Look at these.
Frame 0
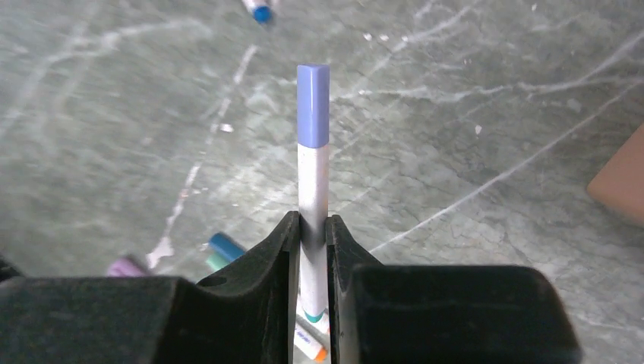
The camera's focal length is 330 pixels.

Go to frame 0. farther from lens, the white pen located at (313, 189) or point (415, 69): point (415, 69)
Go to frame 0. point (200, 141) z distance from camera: 10.2 inches
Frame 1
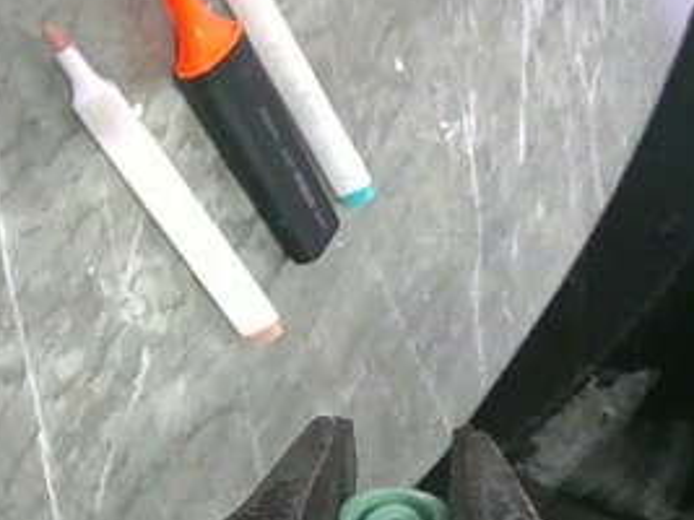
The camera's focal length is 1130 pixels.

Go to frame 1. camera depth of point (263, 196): 13.8 inches
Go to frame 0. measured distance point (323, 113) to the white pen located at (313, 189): 1.2 inches
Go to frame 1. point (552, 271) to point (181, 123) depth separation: 7.3 inches
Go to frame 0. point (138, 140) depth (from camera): 10.7 inches
